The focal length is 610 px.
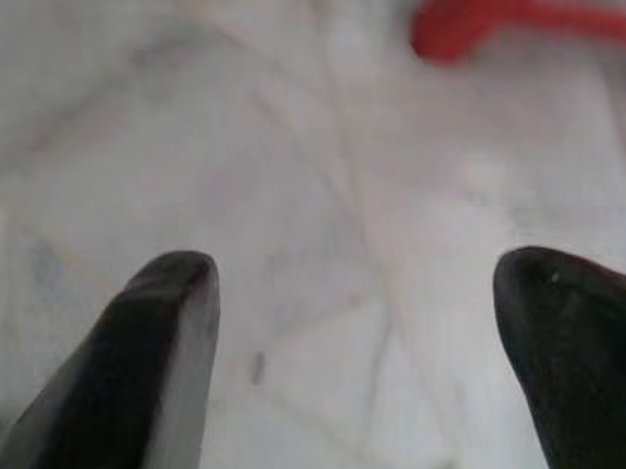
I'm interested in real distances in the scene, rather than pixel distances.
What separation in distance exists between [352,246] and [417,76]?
257 mm

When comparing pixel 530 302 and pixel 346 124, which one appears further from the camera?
pixel 346 124

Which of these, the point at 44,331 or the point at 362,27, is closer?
the point at 44,331

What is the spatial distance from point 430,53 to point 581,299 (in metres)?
0.789

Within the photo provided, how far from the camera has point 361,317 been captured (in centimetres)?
72.6

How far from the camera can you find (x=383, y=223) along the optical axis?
0.759 m

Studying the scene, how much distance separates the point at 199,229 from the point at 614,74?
614 mm

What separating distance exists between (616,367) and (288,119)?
718 millimetres

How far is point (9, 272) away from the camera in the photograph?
2.195 ft

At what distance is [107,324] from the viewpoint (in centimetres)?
6.9

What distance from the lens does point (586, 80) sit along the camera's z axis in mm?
869

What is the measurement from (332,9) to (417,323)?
424 millimetres

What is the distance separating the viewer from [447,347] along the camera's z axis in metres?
0.736

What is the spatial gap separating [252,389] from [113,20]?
0.506 meters

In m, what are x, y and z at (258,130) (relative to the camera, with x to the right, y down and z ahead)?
(-0.071, -0.130, 0.757)

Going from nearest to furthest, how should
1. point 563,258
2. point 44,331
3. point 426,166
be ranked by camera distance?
1. point 563,258
2. point 44,331
3. point 426,166

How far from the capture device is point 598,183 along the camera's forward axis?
2.784 feet

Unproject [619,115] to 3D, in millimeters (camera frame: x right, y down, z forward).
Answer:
(419, -165, 869)

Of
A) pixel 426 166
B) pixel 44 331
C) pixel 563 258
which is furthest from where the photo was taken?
pixel 426 166

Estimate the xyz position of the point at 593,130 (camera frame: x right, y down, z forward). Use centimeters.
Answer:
(38.0, -14.3, 86.1)

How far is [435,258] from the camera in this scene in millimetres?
764

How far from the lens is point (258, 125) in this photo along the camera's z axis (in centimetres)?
75.9
